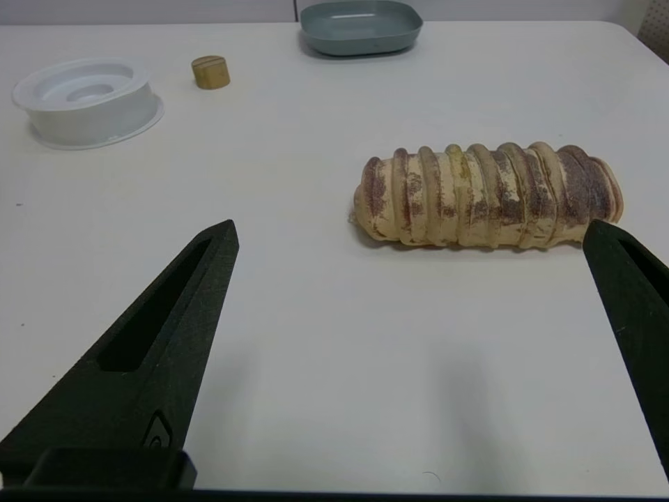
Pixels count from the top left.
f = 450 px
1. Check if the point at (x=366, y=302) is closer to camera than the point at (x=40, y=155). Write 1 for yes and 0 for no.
1
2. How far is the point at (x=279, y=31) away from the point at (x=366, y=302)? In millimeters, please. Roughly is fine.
436 mm
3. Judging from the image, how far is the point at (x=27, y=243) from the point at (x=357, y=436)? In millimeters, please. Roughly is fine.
239 mm
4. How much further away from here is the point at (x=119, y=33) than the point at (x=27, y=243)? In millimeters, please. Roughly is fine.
285 mm
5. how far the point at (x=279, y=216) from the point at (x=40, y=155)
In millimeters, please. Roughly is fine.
214 mm
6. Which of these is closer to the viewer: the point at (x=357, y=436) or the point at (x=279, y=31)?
The point at (x=357, y=436)
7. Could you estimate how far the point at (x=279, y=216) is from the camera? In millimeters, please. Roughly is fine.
295 mm
